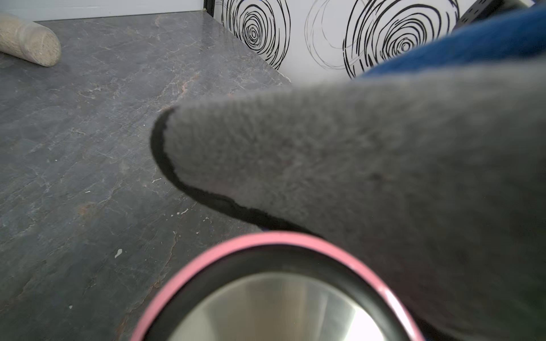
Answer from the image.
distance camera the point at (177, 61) ~20.3 in
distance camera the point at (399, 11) ~18.8 in
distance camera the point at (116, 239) ~10.8 in
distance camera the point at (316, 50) ~24.7 in
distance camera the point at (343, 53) ~23.2 in
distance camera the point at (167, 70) ~19.2 in
